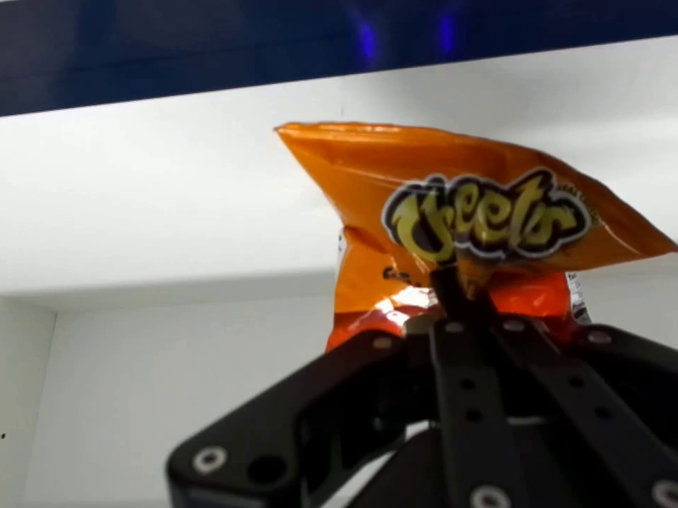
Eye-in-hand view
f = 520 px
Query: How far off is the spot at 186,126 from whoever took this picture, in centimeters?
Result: Approximately 25.1cm.
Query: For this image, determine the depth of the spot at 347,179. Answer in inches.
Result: Approximately 5.7in.
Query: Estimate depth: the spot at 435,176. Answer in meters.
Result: Approximately 0.139m.
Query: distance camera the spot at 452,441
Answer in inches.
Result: Approximately 3.2in.
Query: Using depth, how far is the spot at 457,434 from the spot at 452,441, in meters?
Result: Approximately 0.002m.
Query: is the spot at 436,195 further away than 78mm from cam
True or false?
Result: True.
